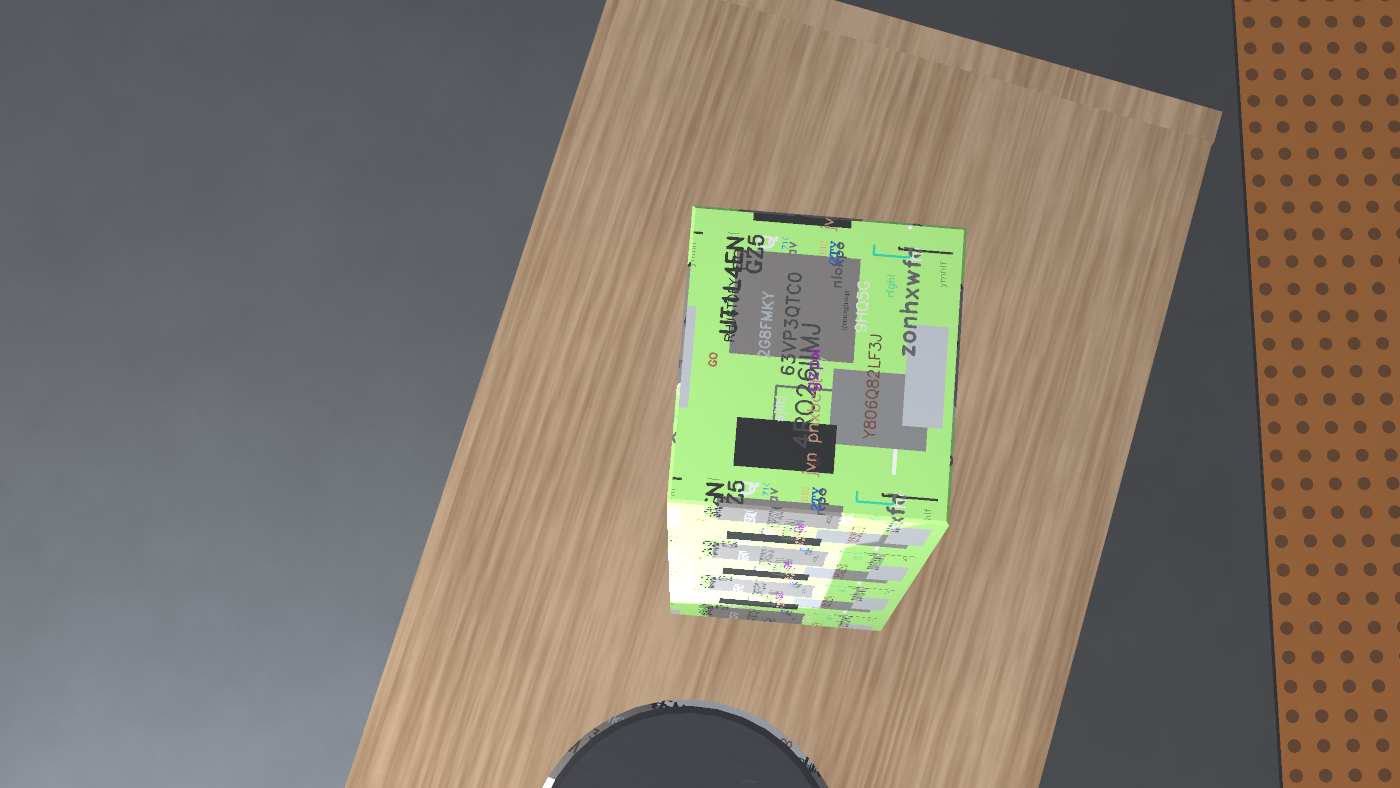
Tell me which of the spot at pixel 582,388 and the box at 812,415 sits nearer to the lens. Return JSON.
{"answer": "box at 812,415"}
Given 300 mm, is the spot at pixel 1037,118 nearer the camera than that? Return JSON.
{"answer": false}
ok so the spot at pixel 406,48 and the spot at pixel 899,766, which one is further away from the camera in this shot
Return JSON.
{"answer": "spot at pixel 406,48"}
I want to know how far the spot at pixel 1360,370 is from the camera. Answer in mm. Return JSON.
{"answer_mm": 2053}
